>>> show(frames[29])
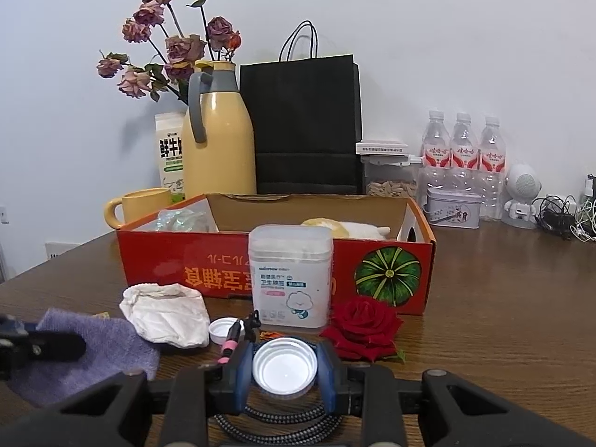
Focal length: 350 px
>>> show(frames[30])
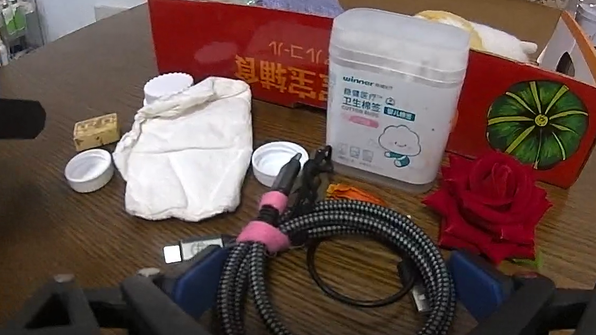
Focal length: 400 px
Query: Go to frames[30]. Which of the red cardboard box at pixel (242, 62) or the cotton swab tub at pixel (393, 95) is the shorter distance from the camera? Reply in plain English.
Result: Comparing how far the red cardboard box at pixel (242, 62) and the cotton swab tub at pixel (393, 95) are from the camera, the nearer is the cotton swab tub.
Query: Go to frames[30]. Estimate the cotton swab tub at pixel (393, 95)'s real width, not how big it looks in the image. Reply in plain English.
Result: The cotton swab tub at pixel (393, 95) is roughly 6.2 cm across.
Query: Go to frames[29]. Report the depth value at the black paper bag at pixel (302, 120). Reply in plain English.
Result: The black paper bag at pixel (302, 120) is at a depth of 65.1 cm.
